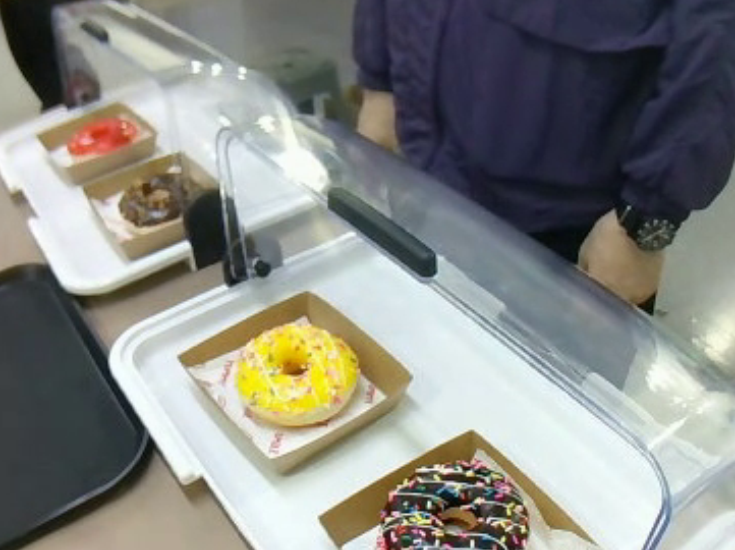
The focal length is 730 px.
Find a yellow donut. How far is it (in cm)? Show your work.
Pixel: (298, 371)
Endpoints: (237, 374), (357, 374)
Span in the image = 357 - 237 = 120 px
Actual span ≈ 9.1 cm
Depth = focal length * actual span / span in the image = 730 * 9.1 / 120 = 55.4 cm
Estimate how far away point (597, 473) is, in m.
0.517
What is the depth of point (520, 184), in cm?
75.8
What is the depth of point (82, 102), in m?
0.965
